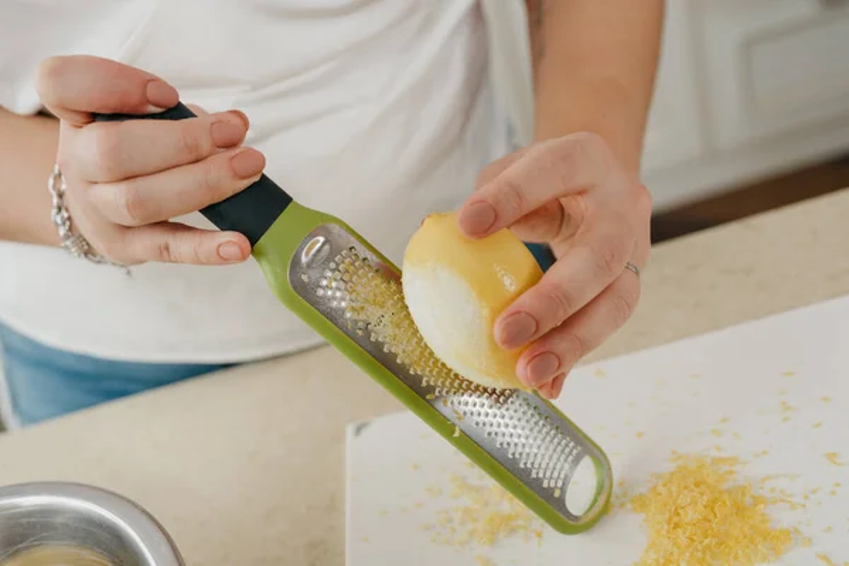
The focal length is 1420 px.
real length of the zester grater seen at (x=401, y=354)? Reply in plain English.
It's about 28.2 cm long.

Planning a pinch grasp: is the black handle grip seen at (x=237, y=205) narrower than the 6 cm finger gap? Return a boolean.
True

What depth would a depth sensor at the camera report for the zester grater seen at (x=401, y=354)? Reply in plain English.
Maybe 61.9 cm.

